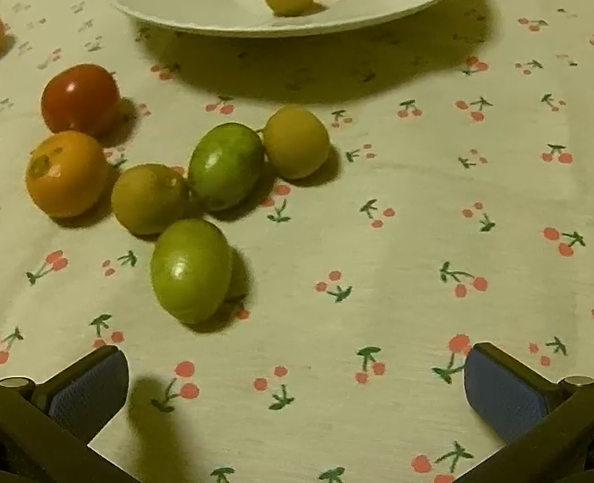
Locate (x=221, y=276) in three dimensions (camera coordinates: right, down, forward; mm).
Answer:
(-23, 11, 168)

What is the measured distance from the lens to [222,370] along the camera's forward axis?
0.164 metres

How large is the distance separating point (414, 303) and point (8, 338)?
143 millimetres

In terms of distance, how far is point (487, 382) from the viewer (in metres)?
0.122

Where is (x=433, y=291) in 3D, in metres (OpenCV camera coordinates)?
(0.046, 0.017, 0.177)

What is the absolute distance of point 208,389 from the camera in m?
0.161

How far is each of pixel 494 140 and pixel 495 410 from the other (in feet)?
0.445

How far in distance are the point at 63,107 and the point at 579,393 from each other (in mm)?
216

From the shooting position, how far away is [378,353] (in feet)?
0.542

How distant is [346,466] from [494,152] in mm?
141

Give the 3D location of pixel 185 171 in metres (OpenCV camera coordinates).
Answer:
(-0.046, -0.029, 0.219)

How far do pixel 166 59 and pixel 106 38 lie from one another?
1.88 inches

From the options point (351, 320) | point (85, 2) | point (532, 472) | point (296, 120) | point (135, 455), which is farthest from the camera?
point (85, 2)

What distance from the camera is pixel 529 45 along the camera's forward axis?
26.0cm

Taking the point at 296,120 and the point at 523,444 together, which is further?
the point at 296,120

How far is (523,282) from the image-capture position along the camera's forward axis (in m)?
0.177

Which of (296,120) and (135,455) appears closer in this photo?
(135,455)

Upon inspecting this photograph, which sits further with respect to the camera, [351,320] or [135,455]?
[351,320]

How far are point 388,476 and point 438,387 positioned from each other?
0.032 meters

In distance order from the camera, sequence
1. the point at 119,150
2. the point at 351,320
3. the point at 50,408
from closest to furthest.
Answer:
the point at 50,408, the point at 351,320, the point at 119,150

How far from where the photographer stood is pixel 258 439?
0.151 m

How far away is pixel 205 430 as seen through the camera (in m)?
0.153

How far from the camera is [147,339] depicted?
171 millimetres
